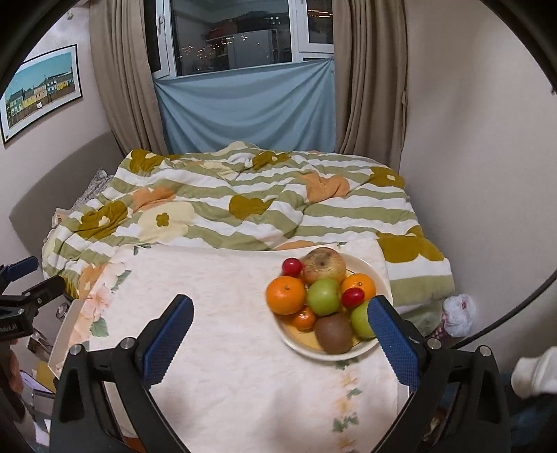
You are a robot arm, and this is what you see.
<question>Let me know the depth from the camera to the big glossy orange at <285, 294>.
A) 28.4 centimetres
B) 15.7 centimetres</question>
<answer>A) 28.4 centimetres</answer>
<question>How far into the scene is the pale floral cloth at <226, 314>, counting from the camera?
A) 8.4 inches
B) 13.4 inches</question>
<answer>B) 13.4 inches</answer>
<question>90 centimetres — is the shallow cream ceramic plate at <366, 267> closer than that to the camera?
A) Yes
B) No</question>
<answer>A) Yes</answer>
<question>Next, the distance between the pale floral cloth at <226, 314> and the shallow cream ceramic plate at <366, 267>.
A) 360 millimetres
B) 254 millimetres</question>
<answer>B) 254 millimetres</answer>
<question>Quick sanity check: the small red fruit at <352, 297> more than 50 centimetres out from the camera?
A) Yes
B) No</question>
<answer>B) No</answer>
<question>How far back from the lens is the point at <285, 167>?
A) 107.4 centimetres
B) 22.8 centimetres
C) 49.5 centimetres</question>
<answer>A) 107.4 centimetres</answer>
